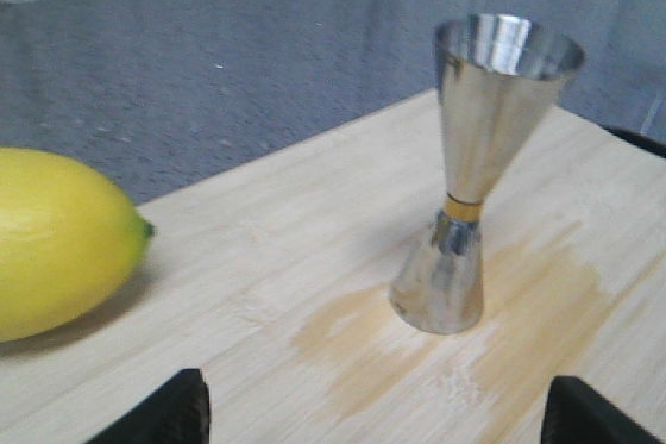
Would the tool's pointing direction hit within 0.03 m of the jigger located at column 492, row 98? No
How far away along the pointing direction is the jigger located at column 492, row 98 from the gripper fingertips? Approximately 0.075 m
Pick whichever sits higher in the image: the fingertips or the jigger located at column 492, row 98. The jigger located at column 492, row 98
